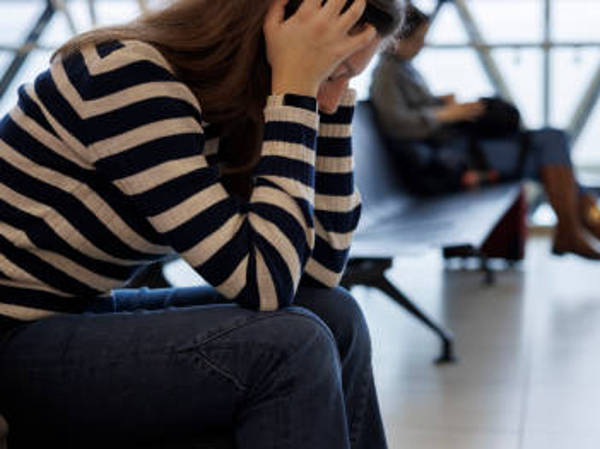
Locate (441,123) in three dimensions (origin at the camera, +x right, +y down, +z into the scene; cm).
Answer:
(59, -42, 443)

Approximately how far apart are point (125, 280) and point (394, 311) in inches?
96.0

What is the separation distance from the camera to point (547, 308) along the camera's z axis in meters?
3.73

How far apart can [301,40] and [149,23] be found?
186 millimetres

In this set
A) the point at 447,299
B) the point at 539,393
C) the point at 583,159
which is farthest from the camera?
the point at 583,159

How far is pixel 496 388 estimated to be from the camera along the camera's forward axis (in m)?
2.70

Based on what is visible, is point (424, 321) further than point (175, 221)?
Yes

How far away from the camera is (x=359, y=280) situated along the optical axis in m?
2.80

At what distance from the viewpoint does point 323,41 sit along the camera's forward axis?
129 cm

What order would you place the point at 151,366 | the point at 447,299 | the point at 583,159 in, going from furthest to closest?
the point at 583,159 → the point at 447,299 → the point at 151,366

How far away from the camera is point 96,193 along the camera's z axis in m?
1.24

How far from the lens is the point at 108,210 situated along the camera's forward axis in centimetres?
124

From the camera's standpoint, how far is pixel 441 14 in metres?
6.49

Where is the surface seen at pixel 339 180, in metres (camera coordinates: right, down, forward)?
(0.06, -0.06, 1.54)

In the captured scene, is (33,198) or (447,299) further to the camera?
(447,299)

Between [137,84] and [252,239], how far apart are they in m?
0.22

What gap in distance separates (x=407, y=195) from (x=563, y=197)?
0.68 metres

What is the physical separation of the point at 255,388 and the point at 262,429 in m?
0.04

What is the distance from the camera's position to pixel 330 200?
5.02 ft

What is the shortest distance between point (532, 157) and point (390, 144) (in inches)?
29.8

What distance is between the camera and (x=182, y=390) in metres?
1.13

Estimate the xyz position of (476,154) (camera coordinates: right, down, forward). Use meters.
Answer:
(0.77, -0.31, 4.65)
